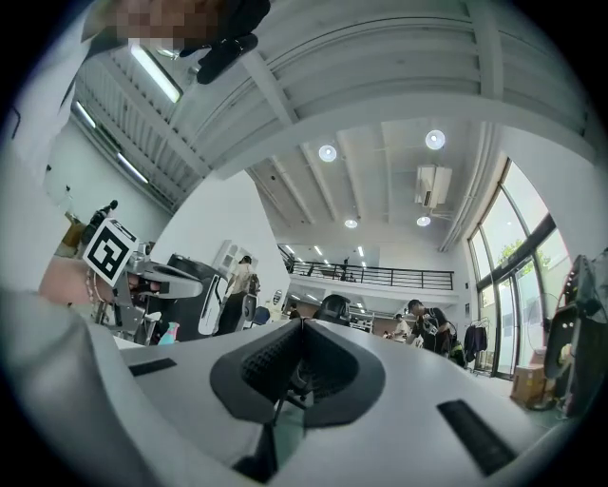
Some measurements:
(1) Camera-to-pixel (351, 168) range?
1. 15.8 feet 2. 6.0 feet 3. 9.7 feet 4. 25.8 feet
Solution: 1
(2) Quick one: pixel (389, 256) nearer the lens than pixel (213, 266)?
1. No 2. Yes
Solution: 1
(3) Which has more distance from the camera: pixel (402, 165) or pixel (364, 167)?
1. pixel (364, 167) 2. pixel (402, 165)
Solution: 1
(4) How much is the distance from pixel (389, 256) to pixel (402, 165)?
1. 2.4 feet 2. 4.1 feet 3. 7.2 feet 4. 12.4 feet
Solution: 4
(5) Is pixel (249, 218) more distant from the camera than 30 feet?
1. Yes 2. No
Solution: 2
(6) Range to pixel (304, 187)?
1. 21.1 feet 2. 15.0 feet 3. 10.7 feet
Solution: 1
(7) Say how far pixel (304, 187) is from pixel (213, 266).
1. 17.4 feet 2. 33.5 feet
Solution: 1
